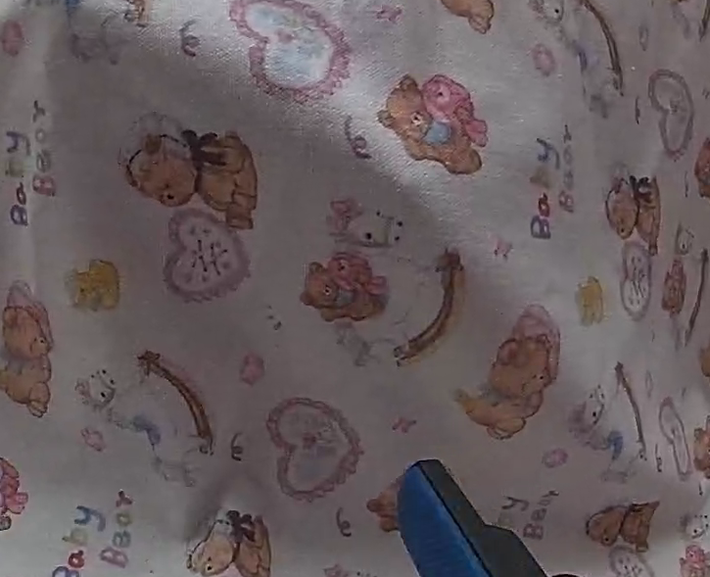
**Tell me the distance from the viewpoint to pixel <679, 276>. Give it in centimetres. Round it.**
Maybe 24 centimetres.

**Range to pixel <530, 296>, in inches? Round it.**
It's 7 inches away.

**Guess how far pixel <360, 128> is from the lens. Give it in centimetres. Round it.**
15 centimetres.

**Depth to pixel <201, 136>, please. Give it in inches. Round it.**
The camera is 6 inches from pixel <201, 136>.

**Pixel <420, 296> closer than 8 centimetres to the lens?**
no

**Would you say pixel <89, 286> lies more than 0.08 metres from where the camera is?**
yes

